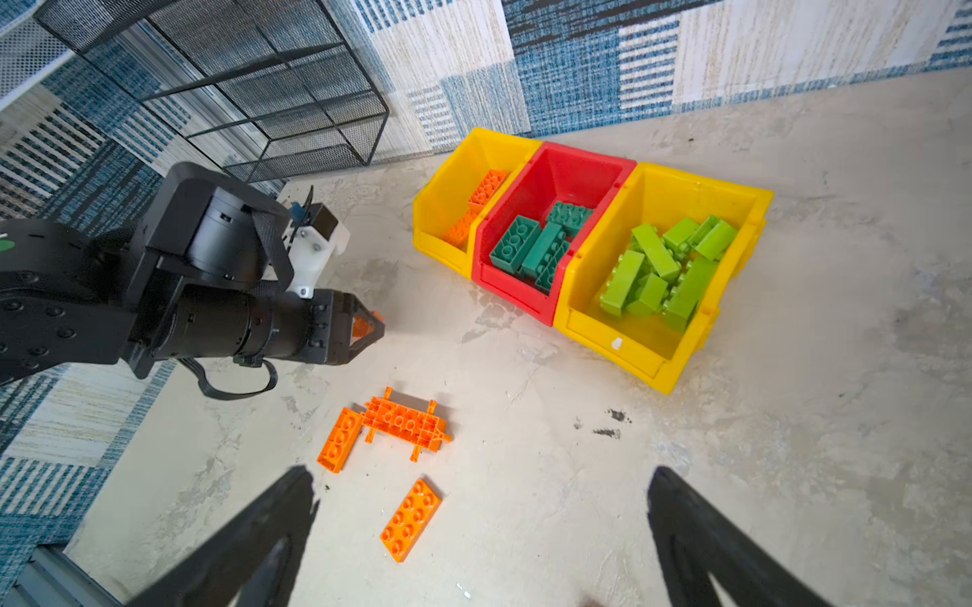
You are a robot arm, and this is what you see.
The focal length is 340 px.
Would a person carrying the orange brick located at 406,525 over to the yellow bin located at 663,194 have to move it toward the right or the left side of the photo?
Right.

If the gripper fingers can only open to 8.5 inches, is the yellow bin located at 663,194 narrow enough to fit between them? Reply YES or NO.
YES.

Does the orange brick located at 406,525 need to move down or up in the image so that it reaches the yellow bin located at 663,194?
Up.

